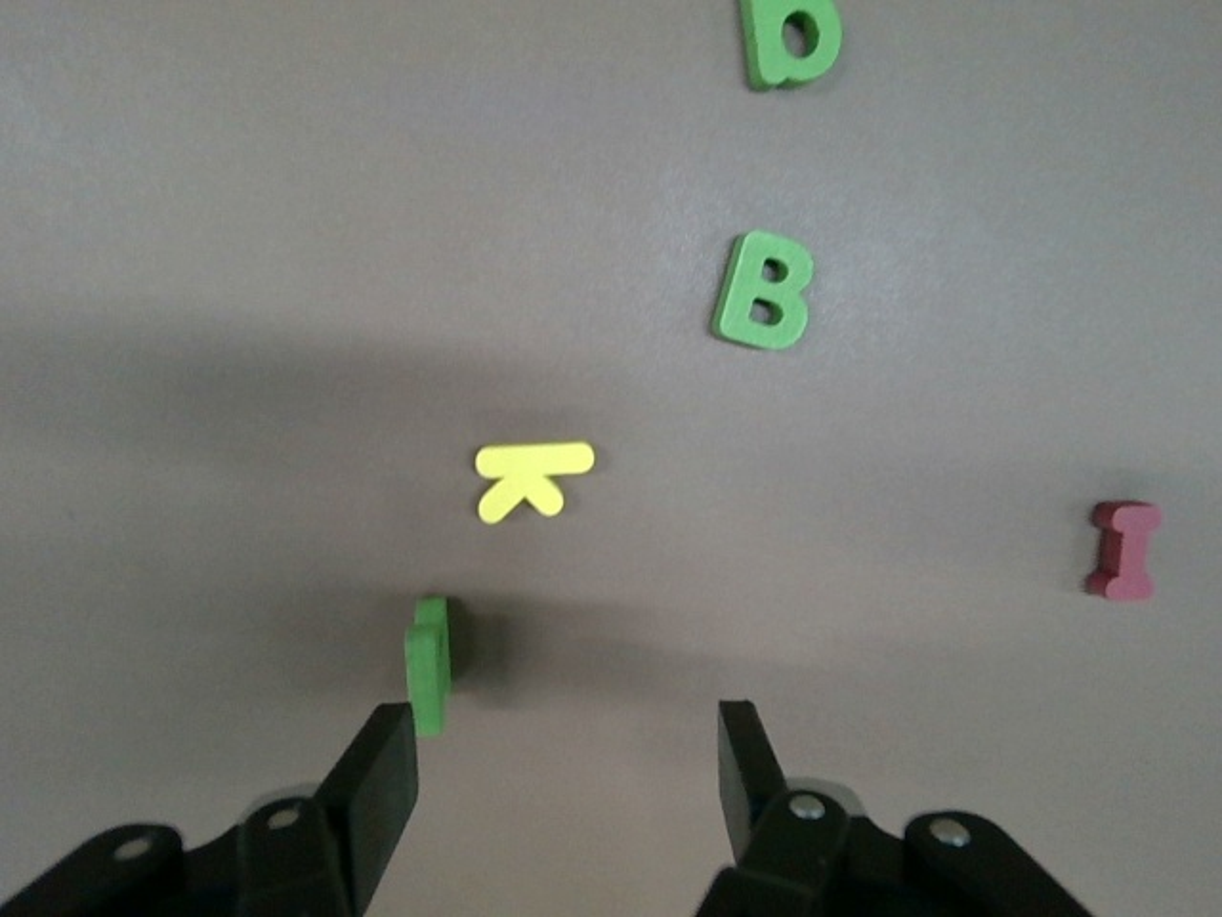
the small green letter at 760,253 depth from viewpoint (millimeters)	207
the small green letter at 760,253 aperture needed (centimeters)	2.4
